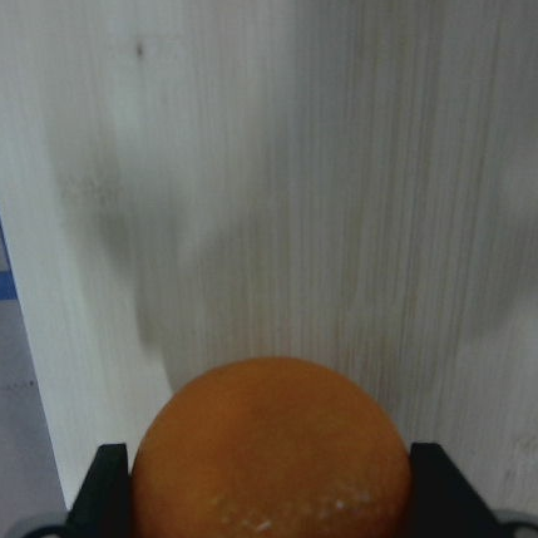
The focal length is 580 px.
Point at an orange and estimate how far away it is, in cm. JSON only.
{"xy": [271, 459], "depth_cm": 11.9}
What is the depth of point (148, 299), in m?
0.16
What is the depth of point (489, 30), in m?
0.13
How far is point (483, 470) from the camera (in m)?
0.19
